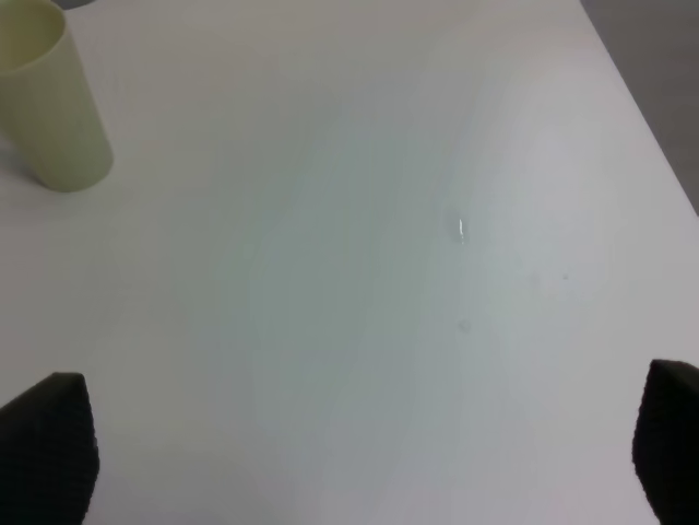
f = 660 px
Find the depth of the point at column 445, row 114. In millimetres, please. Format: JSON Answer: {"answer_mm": 571}
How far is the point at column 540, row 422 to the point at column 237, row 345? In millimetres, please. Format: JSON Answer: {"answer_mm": 195}
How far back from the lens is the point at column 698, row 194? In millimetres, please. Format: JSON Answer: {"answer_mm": 922}
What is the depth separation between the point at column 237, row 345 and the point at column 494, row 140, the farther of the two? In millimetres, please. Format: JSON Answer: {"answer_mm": 118}
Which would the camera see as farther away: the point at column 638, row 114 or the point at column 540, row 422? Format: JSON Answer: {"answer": "point at column 638, row 114"}
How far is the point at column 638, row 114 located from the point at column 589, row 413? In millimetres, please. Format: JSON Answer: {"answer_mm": 294}
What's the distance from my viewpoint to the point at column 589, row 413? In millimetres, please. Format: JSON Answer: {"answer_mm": 399}
